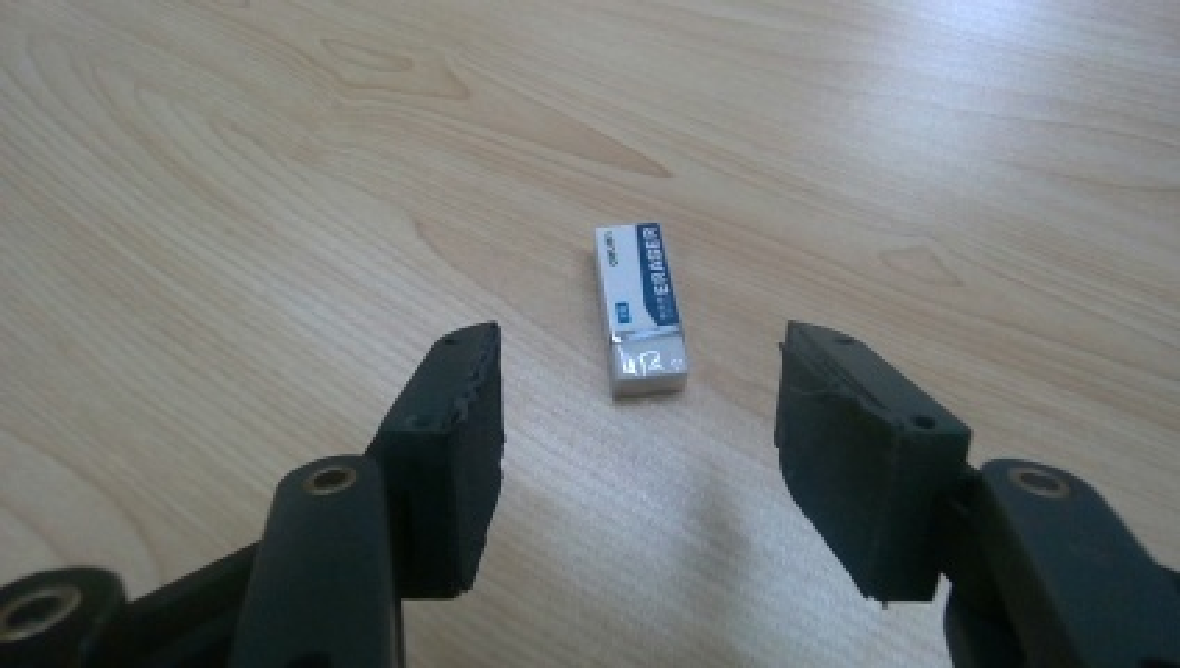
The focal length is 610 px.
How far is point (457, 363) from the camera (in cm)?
8.7
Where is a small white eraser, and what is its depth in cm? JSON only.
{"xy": [641, 313], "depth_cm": 14.6}
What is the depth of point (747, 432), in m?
0.143
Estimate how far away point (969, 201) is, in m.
0.173
